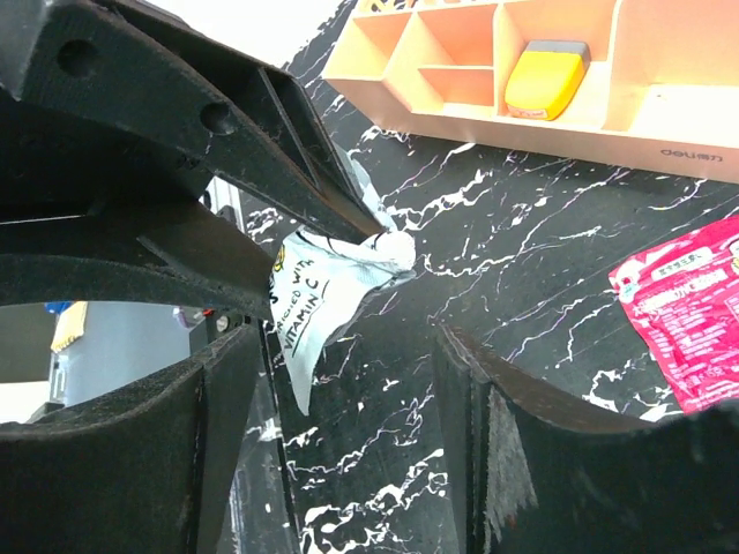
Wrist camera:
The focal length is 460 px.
Query: Depth difference? the spot at pixel (262, 492) vs. the spot at pixel (6, 161). [mm] Digits only.
Result: 318
Query: How far from the spot at pixel (286, 412) is the spot at pixel (707, 286), in mm? Digits only.
Result: 349
Query: Find the depth of the spot at pixel (230, 40). [mm] Digits only.
Result: 631
Query: closer one? the spot at pixel (222, 143) / the spot at pixel (286, 412)
Result: spot at pixel (222, 143)
Query: The spot at pixel (707, 286) is how far from the camera, in mm? Digits only.
Result: 251
